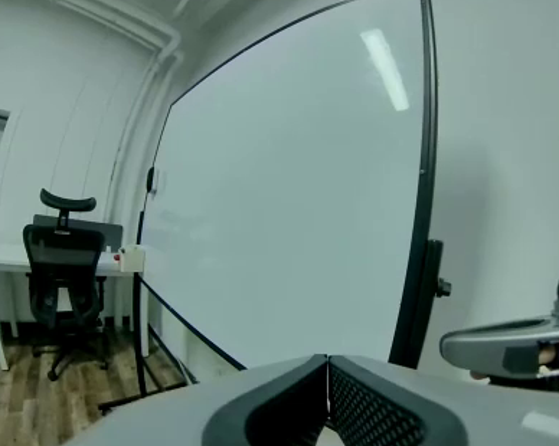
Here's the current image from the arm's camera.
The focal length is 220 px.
Say the depth of the point at x=226, y=262.
[A] 0.48 m
[B] 1.54 m
[C] 0.71 m
[D] 1.05 m
[A]
Which object lies further away from the lens, the point at x=411, y=226 or the point at x=235, y=217?
[A] the point at x=411, y=226
[B] the point at x=235, y=217
[B]
Camera-to-point at x=470, y=112 range?
[A] 0.48 m
[B] 0.30 m
[A]
Distance of the point at x=251, y=245 relative to the point at x=300, y=140?
[A] 0.14 m
[B] 0.09 m
[C] 0.22 m
[C]
Could you tell me how far apart the point at x=278, y=235 and the point at x=411, y=226 really are?
[A] 0.16 m
[B] 0.23 m
[B]
How far away from the viewer does the point at x=300, y=140 sit?
[A] 0.40 m
[B] 0.87 m
[C] 0.18 m
[D] 1.90 m
[A]
need distance the point at x=235, y=217 to the point at x=226, y=262
[A] 0.10 m
[B] 0.18 m
[A]
please estimate depth for the point at x=251, y=245
[A] 0.44 m
[B] 0.20 m
[A]
